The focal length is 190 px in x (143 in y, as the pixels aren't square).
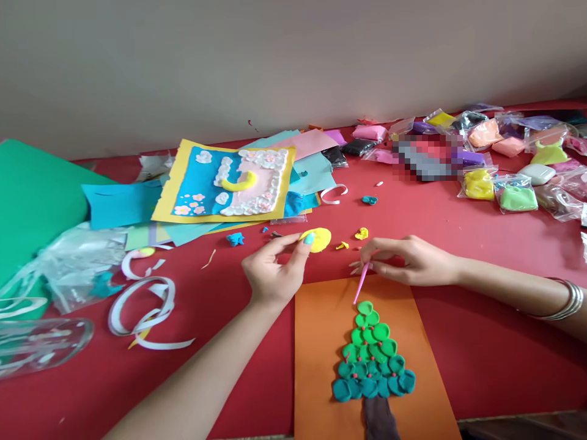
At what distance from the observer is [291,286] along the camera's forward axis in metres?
0.230

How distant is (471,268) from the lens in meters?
0.148

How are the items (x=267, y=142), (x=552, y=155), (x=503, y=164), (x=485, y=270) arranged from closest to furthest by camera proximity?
(x=485, y=270), (x=552, y=155), (x=503, y=164), (x=267, y=142)

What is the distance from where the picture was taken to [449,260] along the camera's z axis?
0.513ft

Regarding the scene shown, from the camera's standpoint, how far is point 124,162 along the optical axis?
2.249 feet

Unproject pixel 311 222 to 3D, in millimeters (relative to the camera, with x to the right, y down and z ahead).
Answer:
(30, 6, 331)

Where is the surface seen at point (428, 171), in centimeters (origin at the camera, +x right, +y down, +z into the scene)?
(24.0, -12.1, 30.0)

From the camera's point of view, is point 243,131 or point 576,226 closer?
point 576,226

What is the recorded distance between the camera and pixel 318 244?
0.248 m

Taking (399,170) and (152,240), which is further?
(152,240)

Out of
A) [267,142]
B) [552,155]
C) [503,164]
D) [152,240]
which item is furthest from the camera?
[267,142]

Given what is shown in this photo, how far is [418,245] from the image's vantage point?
16.7 centimetres

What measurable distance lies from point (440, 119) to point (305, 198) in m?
0.378

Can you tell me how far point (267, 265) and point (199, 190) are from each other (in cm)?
29.4

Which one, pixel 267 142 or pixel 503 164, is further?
pixel 267 142

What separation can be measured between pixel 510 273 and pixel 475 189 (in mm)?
183

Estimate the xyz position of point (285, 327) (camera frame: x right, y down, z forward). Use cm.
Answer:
(-0.8, 17.3, 25.5)

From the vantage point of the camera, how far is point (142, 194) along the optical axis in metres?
0.505

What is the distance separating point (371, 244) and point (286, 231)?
0.175 meters

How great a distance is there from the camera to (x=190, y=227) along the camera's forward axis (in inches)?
16.73

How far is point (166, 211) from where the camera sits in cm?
42.4

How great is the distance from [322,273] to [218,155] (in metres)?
0.378

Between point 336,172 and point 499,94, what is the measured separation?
1.447 ft
